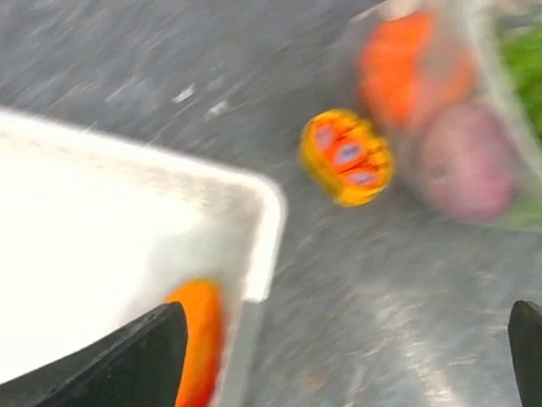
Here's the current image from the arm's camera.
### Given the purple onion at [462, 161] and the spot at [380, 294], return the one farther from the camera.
The spot at [380, 294]

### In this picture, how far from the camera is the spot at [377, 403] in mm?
About 363 mm

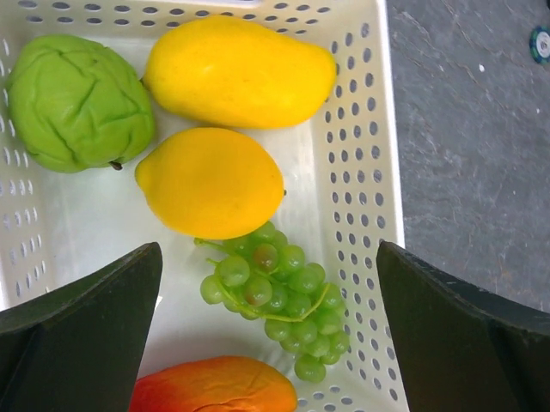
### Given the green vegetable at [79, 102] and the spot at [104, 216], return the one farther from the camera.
The spot at [104, 216]

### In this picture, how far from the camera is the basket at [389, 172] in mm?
About 224 mm

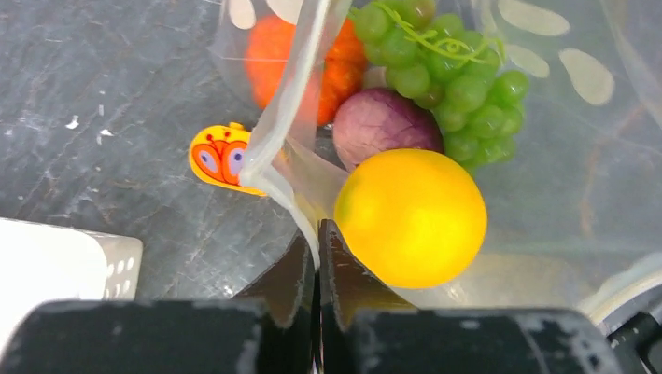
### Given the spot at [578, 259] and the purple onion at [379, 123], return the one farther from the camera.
The spot at [578, 259]

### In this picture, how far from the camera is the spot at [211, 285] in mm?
About 285 mm

